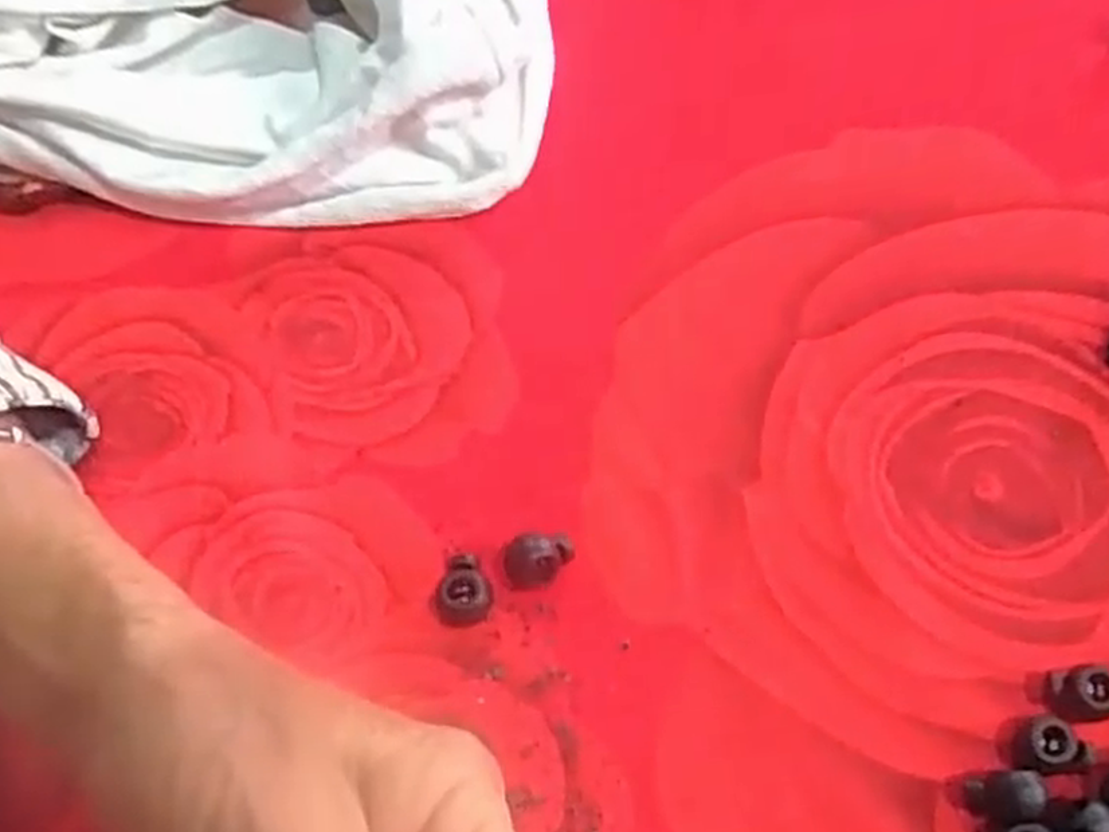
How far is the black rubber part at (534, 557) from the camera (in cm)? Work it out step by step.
Edges: (502, 558), (573, 558)
Real size ≈ 2.0 cm
Size in the image = 573 - 502 = 71 px
Focal length ≈ 1030 px
Depth = focal length × real size / size in the image = 1030 × 2.0 / 71 = 29.0 cm
